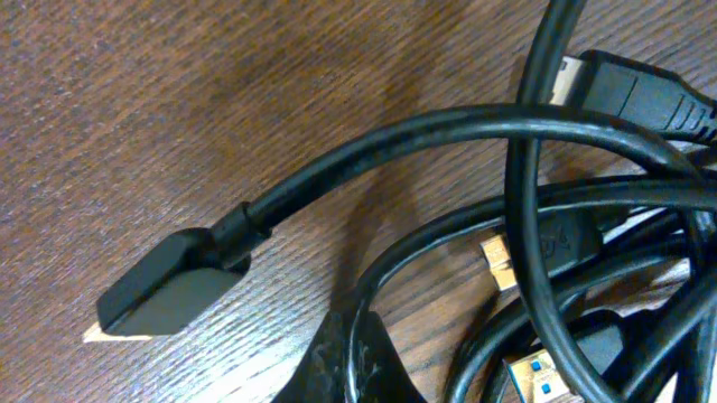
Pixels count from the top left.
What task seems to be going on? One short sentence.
The gripper seems to be reaching in to pick up or sort the black cables.
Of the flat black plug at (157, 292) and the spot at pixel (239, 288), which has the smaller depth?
The closer one is the flat black plug at (157, 292).
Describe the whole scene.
Several black cables with black-bodied plugs lie on a brown wooden surface, tangled together on the right. One plug sits apart on the left, its cable arching over to the right. Dark gripper tips show at the bottom edge.
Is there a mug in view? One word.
No
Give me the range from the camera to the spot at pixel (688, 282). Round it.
That's 7 cm.
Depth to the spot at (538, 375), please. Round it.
Its depth is about 9 cm.
